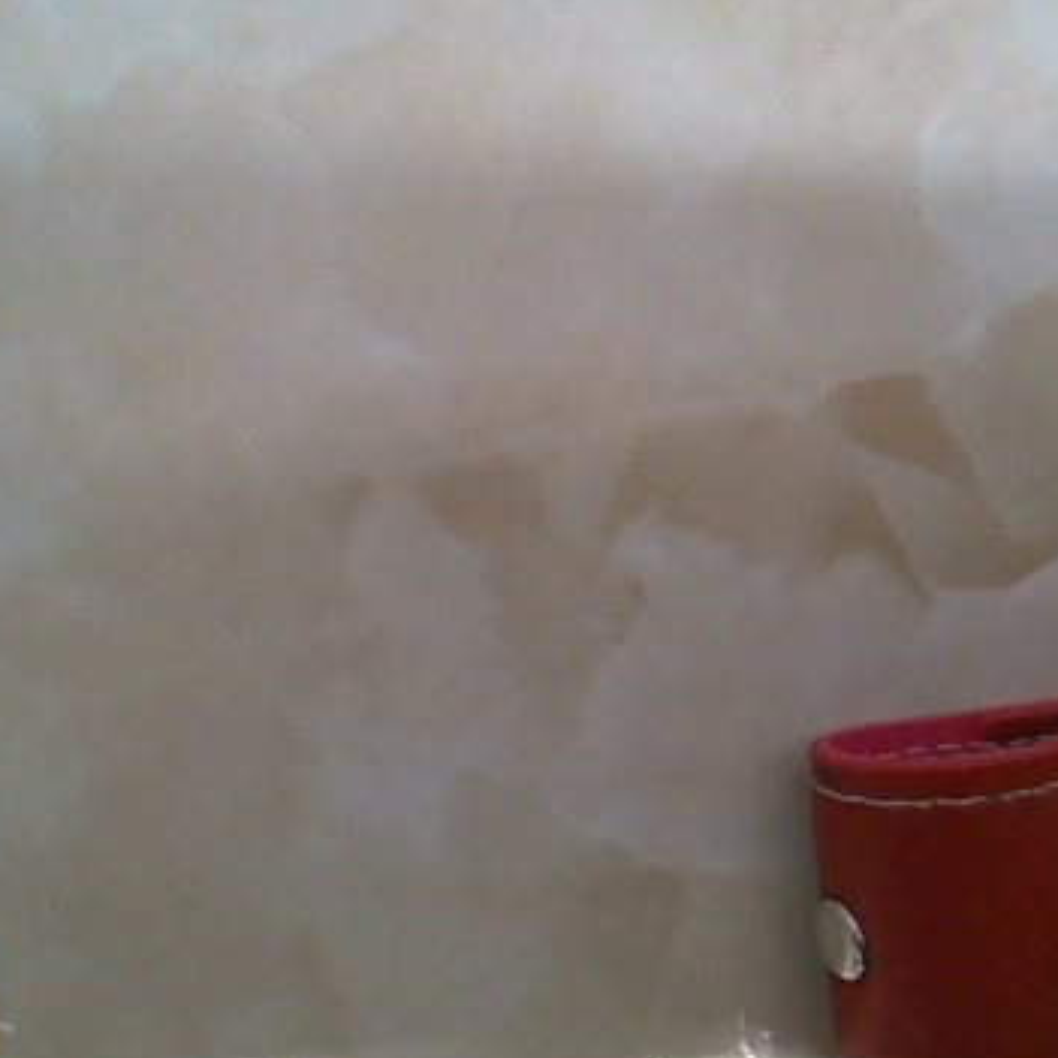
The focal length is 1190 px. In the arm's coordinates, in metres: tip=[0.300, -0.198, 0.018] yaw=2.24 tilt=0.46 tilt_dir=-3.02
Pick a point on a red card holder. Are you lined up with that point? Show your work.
Red card holder: at (1005, 848)
Where the gripper would land: (519, 929)
Offset right in the image ≈ 0.034 m
Offset up in the image ≈ 0.010 m
Image right, in the arm's axes = (cos(yaw), sin(yaw)) = (cos(2.24), sin(2.24)) = (-0.620, 0.784)
Image up, in the arm's axes = (-sin(yaw), cos(yaw)) = (-0.784, -0.620)
Move = offset right · image right + offset up · image up = 0.034 · (-0.620, 0.784) + 0.010 · (-0.784, -0.620) = (-0.029, 0.020) m
Goal = tip + move = (0.300, -0.198) + (-0.029, 0.020) = (0.271, -0.178) m
Distance to move = √((-0.029)² + 0.020²) = 0.035 m
Lined up (within 0.02 m)? 0.035 ≥ 0.02, so no
